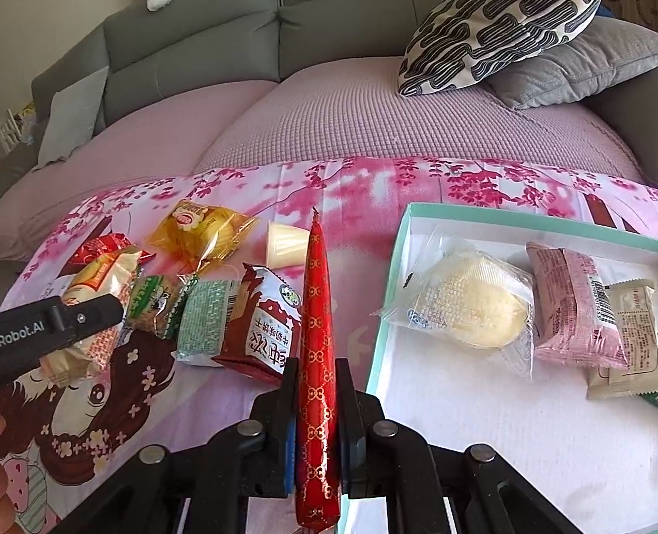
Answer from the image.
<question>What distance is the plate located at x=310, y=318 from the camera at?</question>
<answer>There isn't a plate in this view.</answer>
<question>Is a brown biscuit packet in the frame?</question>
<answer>yes</answer>
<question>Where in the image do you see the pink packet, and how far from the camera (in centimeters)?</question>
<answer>x=575, y=307, 13.8 cm</answer>
